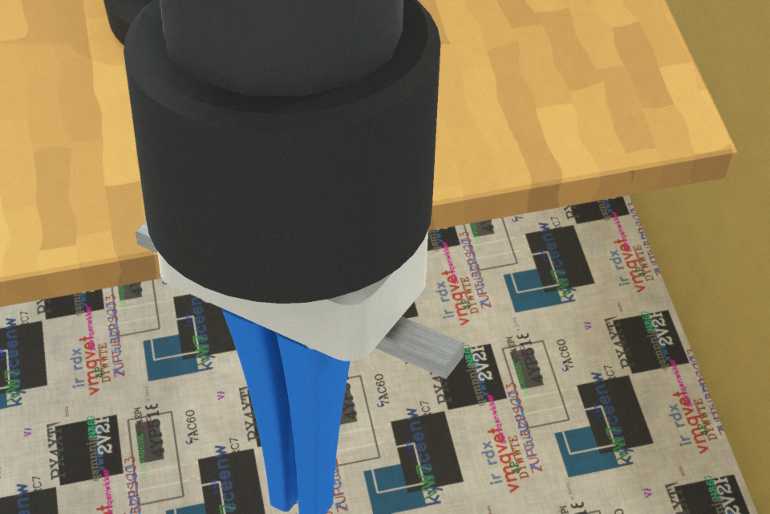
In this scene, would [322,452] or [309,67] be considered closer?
[309,67]

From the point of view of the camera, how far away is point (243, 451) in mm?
1736

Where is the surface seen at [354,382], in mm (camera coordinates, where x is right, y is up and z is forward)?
(-42, -169, 1795)

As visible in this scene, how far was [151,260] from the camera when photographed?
32.05 inches

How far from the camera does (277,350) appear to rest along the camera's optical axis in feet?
1.25

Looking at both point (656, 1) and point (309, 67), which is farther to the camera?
point (656, 1)

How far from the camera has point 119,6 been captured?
878 mm

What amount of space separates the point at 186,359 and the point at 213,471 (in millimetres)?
173

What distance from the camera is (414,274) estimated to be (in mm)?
352

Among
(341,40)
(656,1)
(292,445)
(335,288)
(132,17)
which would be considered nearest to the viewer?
(341,40)

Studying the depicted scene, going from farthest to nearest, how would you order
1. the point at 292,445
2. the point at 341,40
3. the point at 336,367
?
1. the point at 292,445
2. the point at 336,367
3. the point at 341,40

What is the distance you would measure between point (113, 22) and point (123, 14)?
19mm

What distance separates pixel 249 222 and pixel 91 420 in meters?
1.52

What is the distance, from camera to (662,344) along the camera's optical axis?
182.8 centimetres

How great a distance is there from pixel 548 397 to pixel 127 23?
1.04 meters

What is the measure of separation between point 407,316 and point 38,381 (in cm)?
51.0

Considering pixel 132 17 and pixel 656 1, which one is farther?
pixel 656 1

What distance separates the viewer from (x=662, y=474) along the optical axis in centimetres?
171.8

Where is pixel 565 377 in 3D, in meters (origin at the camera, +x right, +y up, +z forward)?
(0.243, -0.162, 1.799)

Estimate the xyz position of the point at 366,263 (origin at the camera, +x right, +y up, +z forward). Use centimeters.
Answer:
(-0.4, -0.2, 32.1)

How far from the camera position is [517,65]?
0.90 metres

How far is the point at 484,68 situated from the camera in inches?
35.18

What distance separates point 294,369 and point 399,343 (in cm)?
3.6
